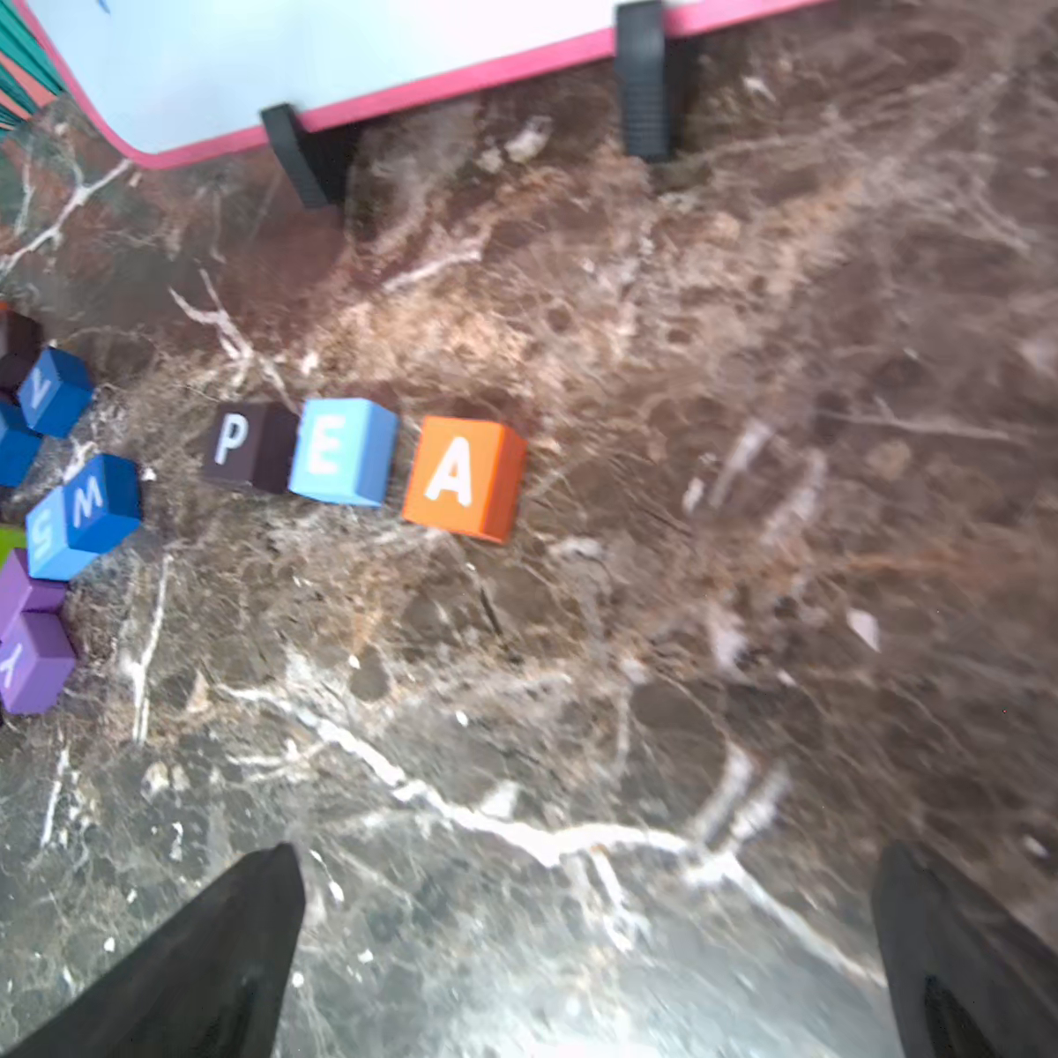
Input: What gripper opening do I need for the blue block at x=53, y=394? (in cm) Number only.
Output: 3.1
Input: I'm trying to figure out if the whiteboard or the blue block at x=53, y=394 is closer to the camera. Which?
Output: whiteboard
